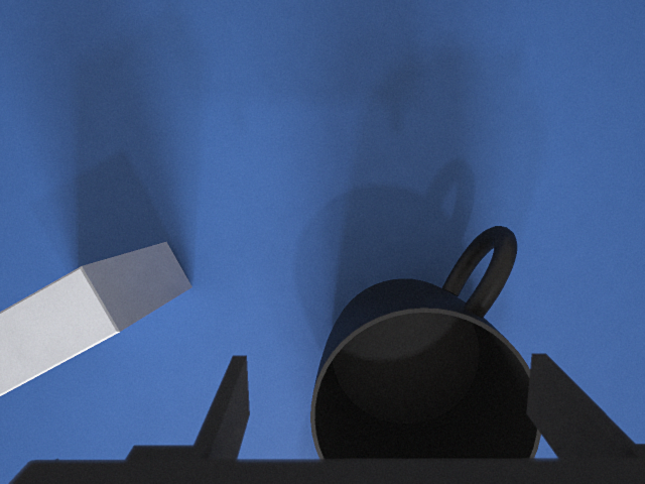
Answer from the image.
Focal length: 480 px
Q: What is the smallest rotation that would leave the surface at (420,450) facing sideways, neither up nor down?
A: 3°
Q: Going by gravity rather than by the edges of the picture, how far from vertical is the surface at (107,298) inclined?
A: 1°
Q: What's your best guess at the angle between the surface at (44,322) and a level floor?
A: 0°
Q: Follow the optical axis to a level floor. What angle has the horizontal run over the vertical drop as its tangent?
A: 7°
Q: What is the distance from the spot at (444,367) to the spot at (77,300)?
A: 20.2 cm
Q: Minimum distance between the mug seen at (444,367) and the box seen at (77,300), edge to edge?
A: 8.6 cm
